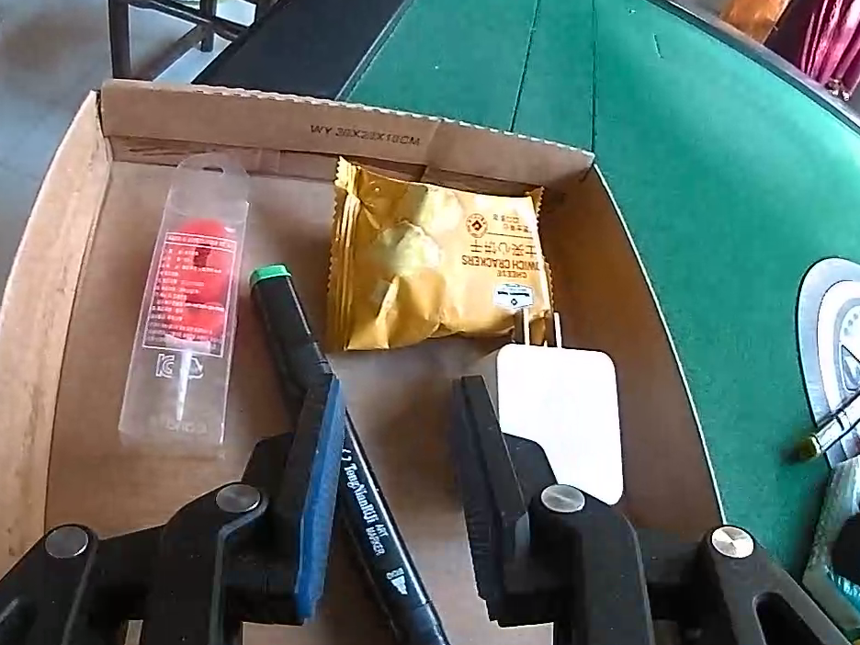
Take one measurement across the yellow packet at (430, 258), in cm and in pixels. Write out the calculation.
Real size ~ 7.5 cm
Edge pixels: (330, 253), (545, 264)
Apparent size = sqrt((545 - 330)**2 + (264 - 253)**2) = 215 px
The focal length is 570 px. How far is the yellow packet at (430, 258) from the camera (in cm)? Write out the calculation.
Distance = focal length * real size / apparent size = 570 * 7.5 / 215 = 19.9 cm
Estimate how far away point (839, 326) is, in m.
0.275
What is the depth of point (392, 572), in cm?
13.4
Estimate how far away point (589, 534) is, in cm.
6.9
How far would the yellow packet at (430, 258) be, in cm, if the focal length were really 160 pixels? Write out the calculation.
Distance = focal length * real size / apparent size = 160 * 7.5 / 215 = 5.6 cm
